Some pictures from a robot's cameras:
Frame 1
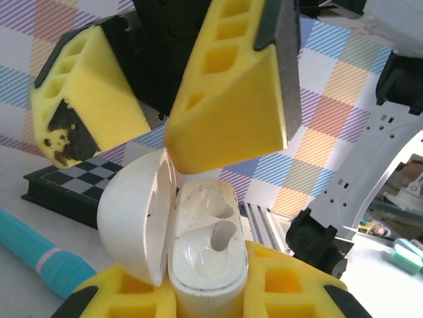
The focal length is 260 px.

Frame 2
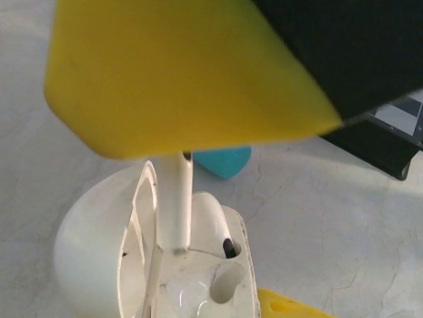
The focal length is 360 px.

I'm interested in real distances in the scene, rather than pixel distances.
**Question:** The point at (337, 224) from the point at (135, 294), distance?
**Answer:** 28 cm

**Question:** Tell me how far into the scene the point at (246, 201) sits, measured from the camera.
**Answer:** 30 cm

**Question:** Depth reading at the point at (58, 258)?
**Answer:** 6 cm

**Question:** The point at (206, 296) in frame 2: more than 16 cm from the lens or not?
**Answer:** No

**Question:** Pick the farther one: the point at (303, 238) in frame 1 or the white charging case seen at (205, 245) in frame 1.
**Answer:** The point at (303, 238) in frame 1

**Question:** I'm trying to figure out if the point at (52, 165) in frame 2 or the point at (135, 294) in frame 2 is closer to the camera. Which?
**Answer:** The point at (135, 294) in frame 2

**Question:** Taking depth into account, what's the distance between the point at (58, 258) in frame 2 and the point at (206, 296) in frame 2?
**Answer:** 3 cm

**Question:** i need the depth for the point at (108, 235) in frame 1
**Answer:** 6 cm

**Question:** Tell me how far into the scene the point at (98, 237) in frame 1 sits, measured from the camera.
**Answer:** 42 cm

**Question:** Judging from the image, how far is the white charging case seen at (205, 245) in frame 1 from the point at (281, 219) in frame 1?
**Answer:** 68 cm

